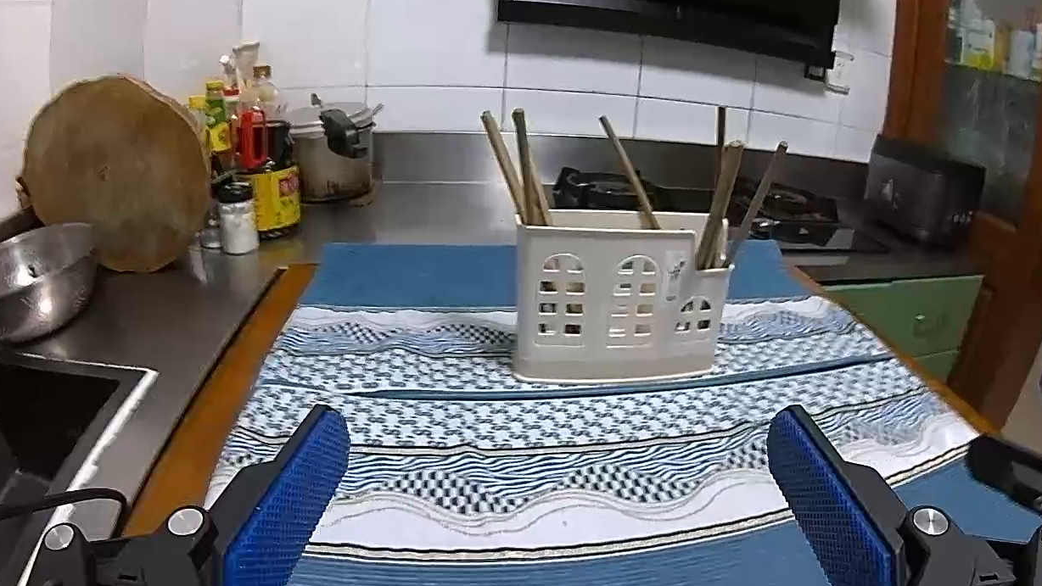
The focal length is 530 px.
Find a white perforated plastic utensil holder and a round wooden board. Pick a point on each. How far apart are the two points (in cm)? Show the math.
White perforated plastic utensil holder: at (615, 300), depth ≈ 43.9 cm
Round wooden board: at (115, 159), depth ≈ 54.8 cm
Gap across the image ≈ 71.5 cm
Depth gap = 54.8 - 43.9 = 10.9 cm
Straight-line distance = √(gap across the image² + depth gap²) = √(71.5² + 10.9²) = 72.3 cm
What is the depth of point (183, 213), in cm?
60.9
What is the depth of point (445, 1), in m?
1.073
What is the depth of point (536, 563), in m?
0.285
